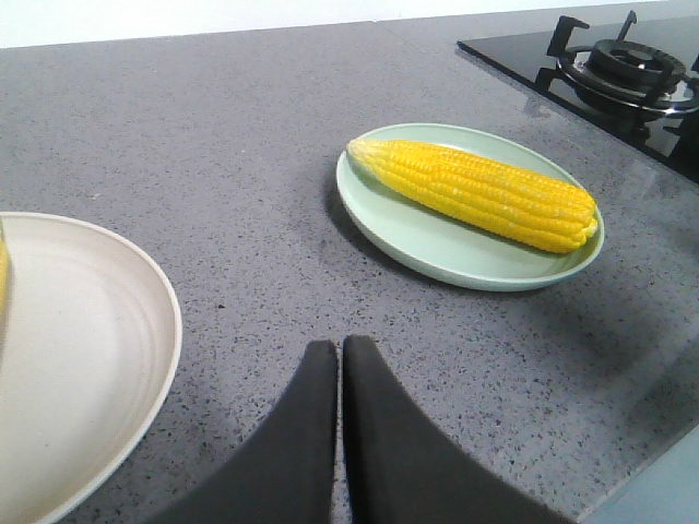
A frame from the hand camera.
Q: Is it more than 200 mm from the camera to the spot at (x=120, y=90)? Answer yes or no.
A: Yes.
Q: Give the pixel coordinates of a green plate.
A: (x=438, y=246)
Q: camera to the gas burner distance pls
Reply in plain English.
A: From the lens, the gas burner is about 623 mm away.
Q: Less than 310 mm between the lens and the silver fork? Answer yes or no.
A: I can't answer that: there isn't a silver fork in the photo.
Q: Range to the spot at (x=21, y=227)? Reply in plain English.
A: The spot at (x=21, y=227) lies at roughly 302 mm from the camera.
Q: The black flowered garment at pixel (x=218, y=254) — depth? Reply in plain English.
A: I can't tell, because I don't see any black flowered garment.
